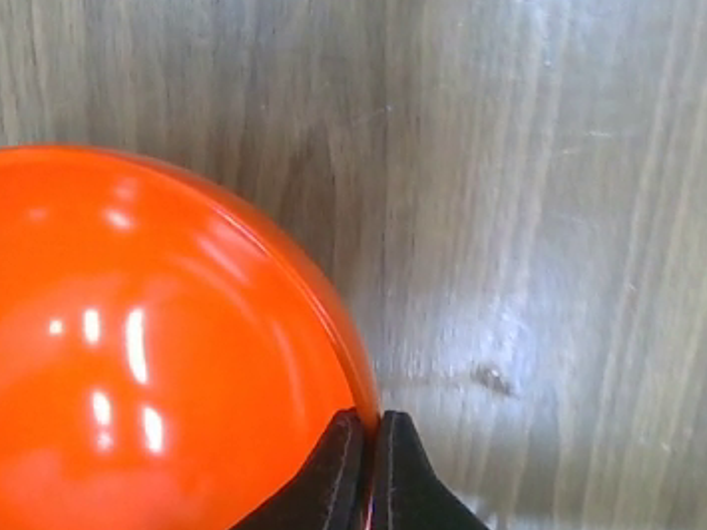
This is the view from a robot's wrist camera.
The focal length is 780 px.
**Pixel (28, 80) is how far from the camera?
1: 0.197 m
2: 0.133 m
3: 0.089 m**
1: 0.197 m

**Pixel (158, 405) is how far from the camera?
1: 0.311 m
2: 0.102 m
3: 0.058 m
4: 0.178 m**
4: 0.178 m

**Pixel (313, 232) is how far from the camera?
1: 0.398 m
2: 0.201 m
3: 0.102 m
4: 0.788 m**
2: 0.201 m

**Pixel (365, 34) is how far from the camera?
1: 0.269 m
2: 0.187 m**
2: 0.187 m

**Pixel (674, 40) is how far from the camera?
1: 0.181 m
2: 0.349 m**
1: 0.181 m

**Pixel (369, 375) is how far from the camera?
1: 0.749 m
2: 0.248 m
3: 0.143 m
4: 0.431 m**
3: 0.143 m

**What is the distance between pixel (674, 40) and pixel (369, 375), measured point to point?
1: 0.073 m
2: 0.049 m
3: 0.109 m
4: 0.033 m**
3: 0.109 m

